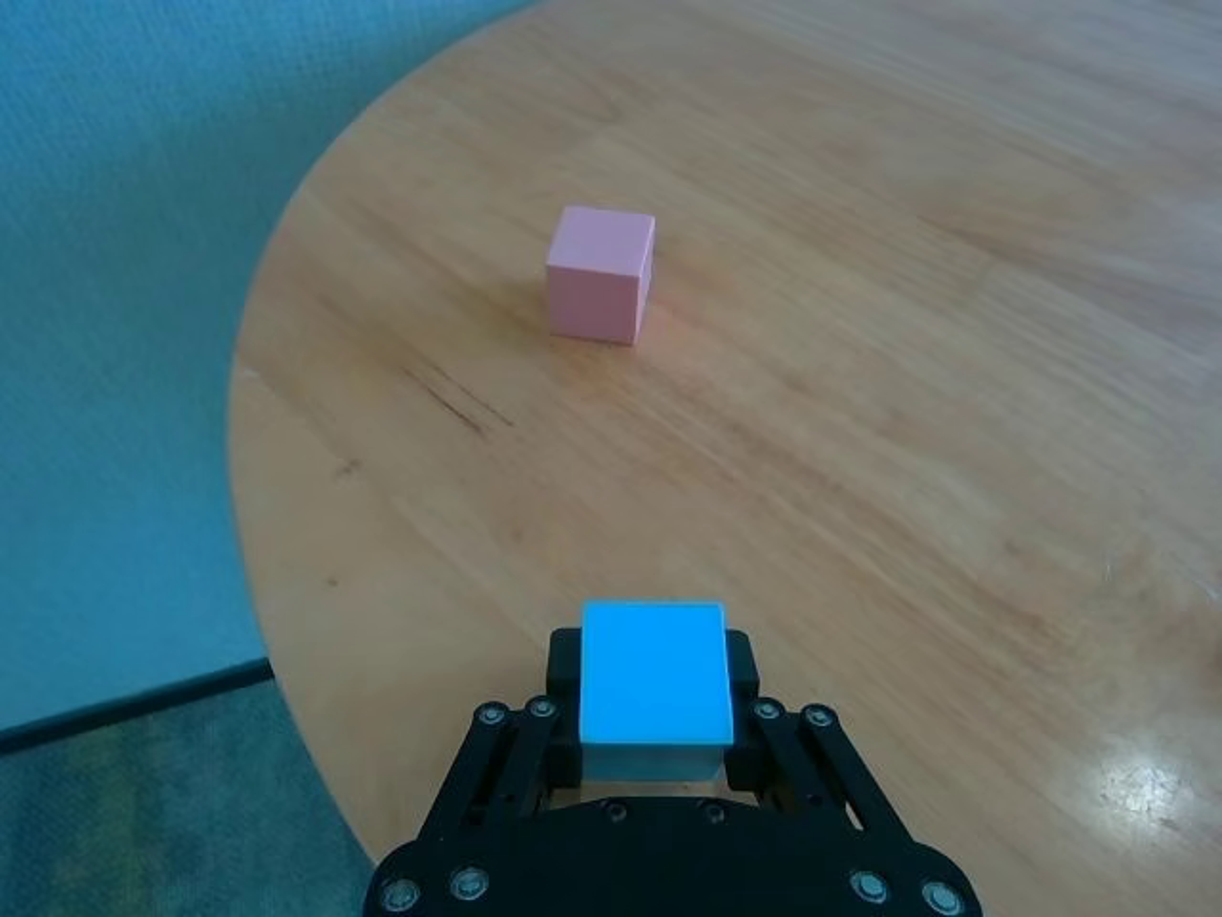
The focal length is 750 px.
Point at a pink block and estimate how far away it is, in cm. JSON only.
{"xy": [602, 274], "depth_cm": 22.8}
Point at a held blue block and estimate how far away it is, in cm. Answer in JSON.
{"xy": [653, 673], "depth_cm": 14.3}
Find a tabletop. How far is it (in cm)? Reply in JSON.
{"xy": [917, 383], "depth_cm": 24.4}
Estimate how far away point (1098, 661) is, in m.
0.189
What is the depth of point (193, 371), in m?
0.558
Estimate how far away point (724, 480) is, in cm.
22.0
